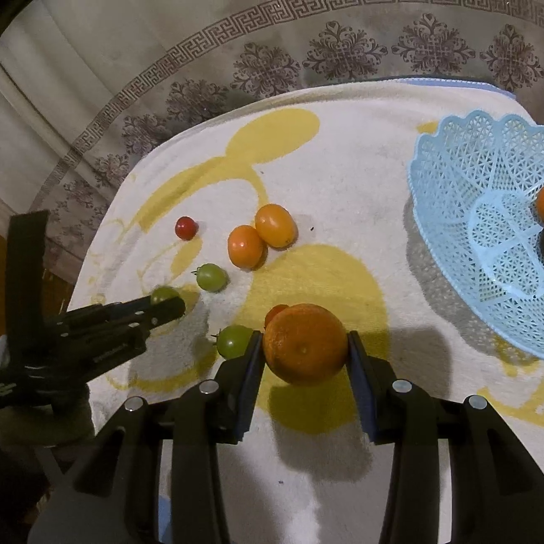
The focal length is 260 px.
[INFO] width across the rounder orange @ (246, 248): 0.034 m.
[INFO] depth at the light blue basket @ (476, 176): 0.185 m.
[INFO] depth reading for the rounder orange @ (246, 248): 0.227 m.
